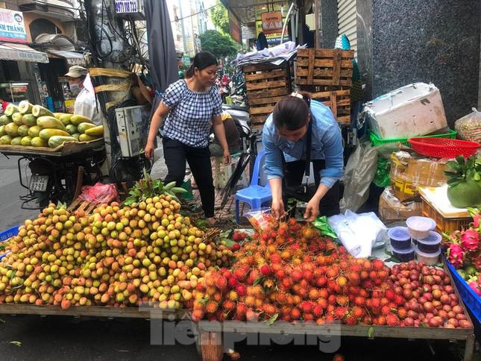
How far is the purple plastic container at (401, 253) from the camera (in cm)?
260.0
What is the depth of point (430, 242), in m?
2.539
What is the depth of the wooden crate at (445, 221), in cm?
272.3
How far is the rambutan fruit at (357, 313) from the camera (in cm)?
205.1
